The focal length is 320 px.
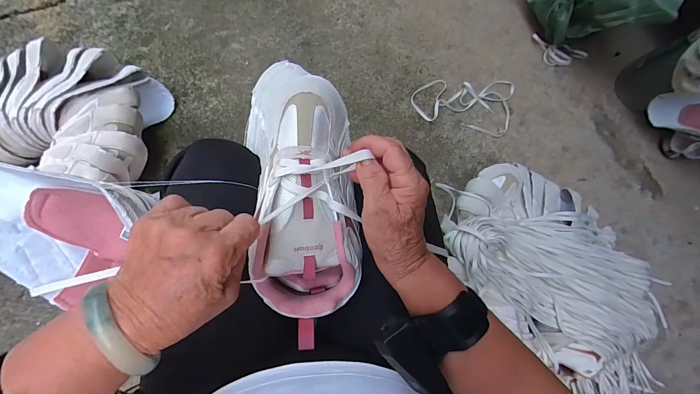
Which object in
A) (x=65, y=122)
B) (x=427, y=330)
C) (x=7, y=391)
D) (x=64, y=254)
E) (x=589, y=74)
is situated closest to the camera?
(x=7, y=391)

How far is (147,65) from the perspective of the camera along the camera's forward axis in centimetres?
82.3

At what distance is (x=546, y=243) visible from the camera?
0.670 meters

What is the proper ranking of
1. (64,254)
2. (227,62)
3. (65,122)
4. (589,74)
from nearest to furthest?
(64,254) → (65,122) → (227,62) → (589,74)

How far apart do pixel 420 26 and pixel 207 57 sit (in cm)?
58.1

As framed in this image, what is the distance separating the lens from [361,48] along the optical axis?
0.876 m

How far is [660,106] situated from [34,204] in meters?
1.270

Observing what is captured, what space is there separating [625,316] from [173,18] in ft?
4.141

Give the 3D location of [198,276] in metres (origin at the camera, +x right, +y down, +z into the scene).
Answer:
(-0.095, 0.050, 0.202)

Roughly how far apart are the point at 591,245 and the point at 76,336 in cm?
85.4

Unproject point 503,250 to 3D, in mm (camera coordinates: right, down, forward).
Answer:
(303, 106, 638)

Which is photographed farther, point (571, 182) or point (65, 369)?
point (571, 182)

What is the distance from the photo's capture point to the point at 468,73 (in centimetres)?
88.1

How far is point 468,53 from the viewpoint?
0.900 m

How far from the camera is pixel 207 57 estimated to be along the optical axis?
84.2 centimetres

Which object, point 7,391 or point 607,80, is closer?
point 7,391

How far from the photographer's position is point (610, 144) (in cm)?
91.6

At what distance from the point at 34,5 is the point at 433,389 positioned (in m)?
1.223

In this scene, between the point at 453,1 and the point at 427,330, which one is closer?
the point at 427,330

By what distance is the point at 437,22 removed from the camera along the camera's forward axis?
90.5 cm

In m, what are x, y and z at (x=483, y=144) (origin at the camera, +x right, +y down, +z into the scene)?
(0.356, -0.141, 0.864)

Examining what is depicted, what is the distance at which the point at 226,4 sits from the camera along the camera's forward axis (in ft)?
2.849

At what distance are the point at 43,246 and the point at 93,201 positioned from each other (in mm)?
74
